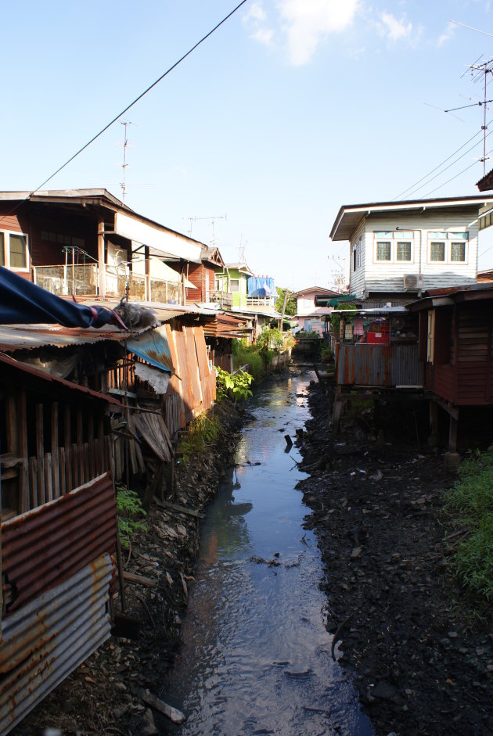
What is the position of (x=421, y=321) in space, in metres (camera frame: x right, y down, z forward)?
(4.97, -1.31, 13.43)

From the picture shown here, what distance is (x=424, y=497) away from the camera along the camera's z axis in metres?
9.77

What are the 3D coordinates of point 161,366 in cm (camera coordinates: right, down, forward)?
(-149, -3, 830)

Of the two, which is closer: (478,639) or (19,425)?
(19,425)

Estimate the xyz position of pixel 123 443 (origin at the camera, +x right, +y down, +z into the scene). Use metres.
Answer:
(-2.30, 1.40, 8.80)

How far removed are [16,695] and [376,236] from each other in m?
20.1

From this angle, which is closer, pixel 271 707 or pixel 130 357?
pixel 271 707

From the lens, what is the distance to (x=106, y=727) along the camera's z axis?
15.2 ft

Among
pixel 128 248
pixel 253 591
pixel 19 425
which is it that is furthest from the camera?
pixel 128 248

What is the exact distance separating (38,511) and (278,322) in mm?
48581

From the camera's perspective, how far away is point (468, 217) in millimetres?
20203

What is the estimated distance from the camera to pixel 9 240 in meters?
14.2

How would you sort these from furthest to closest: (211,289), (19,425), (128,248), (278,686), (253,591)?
(211,289)
(128,248)
(253,591)
(278,686)
(19,425)

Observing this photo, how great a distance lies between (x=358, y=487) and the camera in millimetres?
11688

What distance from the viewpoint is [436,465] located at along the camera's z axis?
11.5m

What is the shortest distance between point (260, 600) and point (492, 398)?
656 cm

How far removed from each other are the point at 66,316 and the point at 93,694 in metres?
3.89

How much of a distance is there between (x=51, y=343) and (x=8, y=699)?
3.26 m

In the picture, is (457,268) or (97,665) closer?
(97,665)

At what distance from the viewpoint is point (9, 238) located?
1420 cm

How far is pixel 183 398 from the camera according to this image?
12.4m

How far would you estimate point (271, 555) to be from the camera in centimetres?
978

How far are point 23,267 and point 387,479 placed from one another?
12.3m
